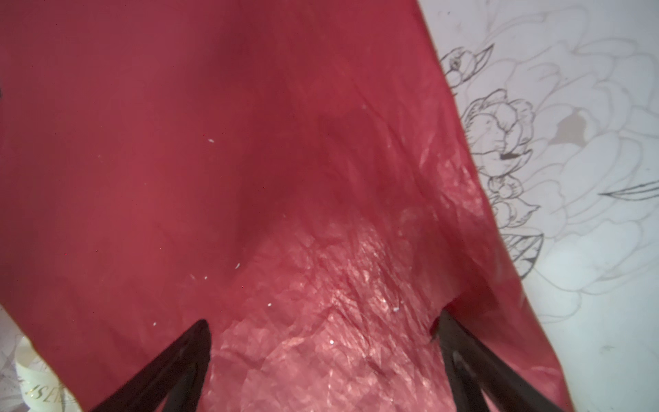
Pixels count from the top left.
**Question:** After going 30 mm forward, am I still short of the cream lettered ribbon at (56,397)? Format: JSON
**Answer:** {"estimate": true}

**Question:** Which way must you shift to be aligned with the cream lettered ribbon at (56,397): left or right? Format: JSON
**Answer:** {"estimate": "left"}

